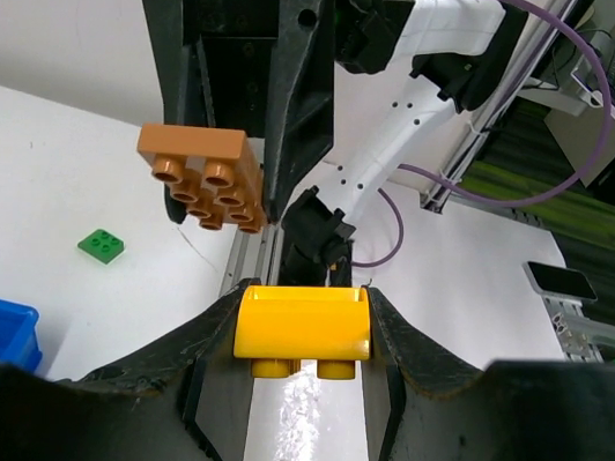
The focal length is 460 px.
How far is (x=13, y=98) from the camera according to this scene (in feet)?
2.526

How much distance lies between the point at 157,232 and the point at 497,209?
72.2 cm

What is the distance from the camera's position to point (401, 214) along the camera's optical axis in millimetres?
864

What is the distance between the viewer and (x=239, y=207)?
0.164m

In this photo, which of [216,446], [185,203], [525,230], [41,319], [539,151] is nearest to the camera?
[216,446]

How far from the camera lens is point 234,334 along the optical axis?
107 millimetres

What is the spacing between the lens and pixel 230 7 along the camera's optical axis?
0.677 feet

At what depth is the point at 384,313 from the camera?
0.367 ft

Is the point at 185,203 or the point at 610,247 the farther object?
the point at 610,247

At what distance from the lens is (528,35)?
26.39 inches

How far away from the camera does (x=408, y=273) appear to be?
76.0 cm

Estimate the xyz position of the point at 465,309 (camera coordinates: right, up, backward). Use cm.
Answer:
(26.3, -13.1, -74.2)

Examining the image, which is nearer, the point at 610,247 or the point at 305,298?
the point at 305,298

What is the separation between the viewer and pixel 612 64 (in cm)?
69.5

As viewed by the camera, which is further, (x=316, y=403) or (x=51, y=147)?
(x=51, y=147)

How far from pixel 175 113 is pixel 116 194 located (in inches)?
22.08

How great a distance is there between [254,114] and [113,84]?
69.3 centimetres

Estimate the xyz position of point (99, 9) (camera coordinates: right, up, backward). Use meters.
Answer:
(-0.324, 0.345, -0.728)

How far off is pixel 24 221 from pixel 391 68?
1.927 ft

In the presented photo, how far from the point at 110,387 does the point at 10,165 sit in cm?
73.7

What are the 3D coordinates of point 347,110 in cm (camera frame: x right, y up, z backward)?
(7.2, 21.3, -81.0)

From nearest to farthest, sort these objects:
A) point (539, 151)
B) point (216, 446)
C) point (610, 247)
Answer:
point (216, 446)
point (610, 247)
point (539, 151)

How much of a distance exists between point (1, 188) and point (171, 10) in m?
0.580
